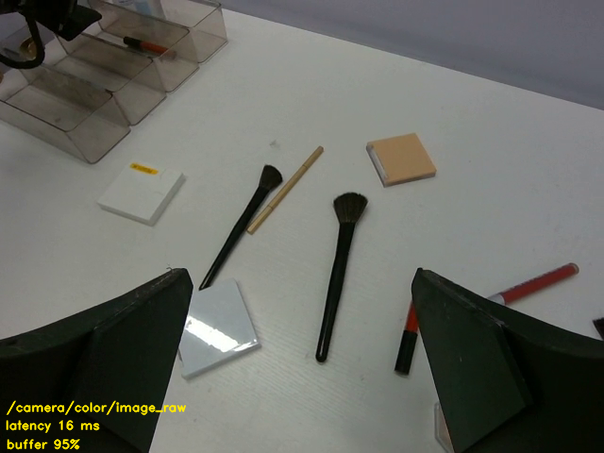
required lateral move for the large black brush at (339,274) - right
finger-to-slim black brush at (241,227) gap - 27.4 centimeters
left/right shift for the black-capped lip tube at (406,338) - right: 9.9 centimeters
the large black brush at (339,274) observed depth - 37.7 centimeters
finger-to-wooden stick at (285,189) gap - 30.3 centimeters
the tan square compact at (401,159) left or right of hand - right
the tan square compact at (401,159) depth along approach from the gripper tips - 28.1 centimeters
